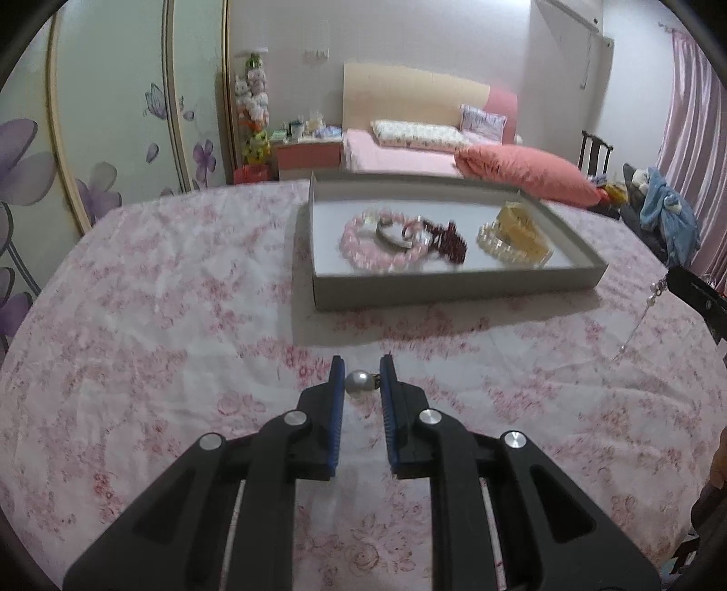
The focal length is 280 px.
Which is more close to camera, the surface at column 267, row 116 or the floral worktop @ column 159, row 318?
Going with the floral worktop @ column 159, row 318.

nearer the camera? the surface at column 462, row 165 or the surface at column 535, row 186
The surface at column 535, row 186 sits closer.

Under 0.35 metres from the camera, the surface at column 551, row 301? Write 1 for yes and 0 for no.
1

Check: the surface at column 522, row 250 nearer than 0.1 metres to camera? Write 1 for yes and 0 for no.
0

